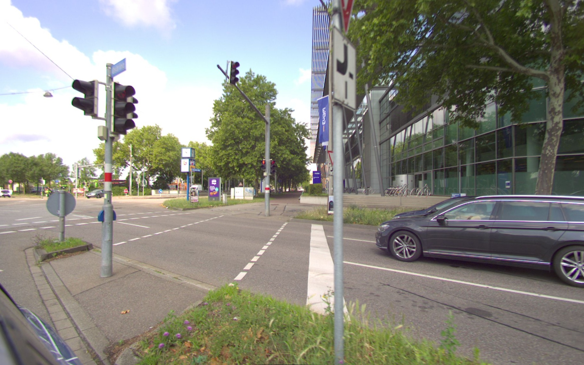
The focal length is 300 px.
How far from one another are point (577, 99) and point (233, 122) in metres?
34.5

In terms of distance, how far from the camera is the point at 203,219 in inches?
666

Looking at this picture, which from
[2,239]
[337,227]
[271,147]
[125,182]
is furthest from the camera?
[125,182]

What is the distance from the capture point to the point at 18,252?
296 inches

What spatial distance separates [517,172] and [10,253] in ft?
148

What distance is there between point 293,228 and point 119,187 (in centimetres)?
7568

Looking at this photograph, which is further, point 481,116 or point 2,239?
point 481,116

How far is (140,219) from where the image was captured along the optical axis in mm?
16413

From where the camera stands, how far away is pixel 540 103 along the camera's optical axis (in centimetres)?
1426

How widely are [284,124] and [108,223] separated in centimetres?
2617

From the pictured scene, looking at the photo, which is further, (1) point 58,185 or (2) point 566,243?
(1) point 58,185

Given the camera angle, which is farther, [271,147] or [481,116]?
[271,147]

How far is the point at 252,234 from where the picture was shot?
10896 millimetres

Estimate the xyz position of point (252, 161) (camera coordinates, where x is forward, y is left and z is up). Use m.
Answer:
(38.51, 4.38, 2.44)

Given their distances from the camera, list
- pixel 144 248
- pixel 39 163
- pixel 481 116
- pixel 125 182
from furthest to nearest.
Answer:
1. pixel 125 182
2. pixel 39 163
3. pixel 481 116
4. pixel 144 248

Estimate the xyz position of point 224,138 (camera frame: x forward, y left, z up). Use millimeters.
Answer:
(40011, 8378, 5552)

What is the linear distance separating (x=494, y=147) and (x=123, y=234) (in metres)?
50.0

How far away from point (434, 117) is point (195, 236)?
31324mm

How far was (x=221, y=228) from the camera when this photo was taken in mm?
12767

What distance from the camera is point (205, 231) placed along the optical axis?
11.7m

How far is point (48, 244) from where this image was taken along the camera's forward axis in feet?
28.6

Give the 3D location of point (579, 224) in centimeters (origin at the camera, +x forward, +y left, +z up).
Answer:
(496, -478, -68)

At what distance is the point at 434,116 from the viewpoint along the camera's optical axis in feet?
108
